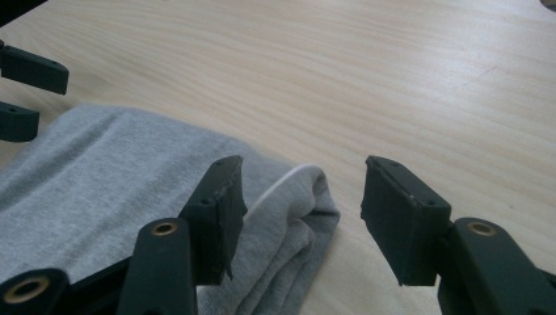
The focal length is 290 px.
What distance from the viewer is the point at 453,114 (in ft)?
0.583

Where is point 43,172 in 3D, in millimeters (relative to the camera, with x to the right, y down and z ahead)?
(-145, 10, 176)

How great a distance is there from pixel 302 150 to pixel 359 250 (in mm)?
69

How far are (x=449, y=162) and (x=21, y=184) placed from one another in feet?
0.833

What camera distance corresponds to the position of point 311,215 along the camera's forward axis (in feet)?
0.493

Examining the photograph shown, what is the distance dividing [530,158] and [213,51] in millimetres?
239

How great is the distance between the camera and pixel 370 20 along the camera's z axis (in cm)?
24.2

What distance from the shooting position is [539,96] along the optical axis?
17.5cm

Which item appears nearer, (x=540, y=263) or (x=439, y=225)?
(x=439, y=225)

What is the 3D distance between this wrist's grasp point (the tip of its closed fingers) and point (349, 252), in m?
0.058

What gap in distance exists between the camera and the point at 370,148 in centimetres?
17.4

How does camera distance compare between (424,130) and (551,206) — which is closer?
(551,206)

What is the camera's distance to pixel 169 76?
0.245 m

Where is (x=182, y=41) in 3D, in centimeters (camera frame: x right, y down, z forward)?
(-9.0, -11.0, 27.1)

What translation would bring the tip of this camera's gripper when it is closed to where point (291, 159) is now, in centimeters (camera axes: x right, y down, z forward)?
(0.0, -0.5, 6.7)

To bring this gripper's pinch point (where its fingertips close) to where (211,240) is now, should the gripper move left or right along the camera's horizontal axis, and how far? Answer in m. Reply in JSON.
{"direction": "left", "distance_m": 0.025}

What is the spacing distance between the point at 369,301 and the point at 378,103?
0.123 m

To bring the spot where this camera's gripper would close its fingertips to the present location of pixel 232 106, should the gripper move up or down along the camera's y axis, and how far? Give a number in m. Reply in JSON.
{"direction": "up", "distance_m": 0.044}

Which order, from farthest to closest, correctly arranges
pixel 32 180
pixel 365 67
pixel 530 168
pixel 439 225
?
pixel 365 67 > pixel 32 180 > pixel 530 168 > pixel 439 225

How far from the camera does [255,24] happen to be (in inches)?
10.48

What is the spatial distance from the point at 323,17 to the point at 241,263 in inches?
9.22

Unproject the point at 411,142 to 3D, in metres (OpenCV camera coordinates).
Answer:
(0.081, -0.009, 0.172)

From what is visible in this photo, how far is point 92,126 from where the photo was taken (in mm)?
187

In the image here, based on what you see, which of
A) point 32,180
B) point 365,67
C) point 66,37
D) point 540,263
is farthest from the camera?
point 66,37

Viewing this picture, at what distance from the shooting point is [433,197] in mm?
72

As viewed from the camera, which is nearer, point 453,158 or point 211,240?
point 211,240

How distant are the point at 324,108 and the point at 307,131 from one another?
2.3cm
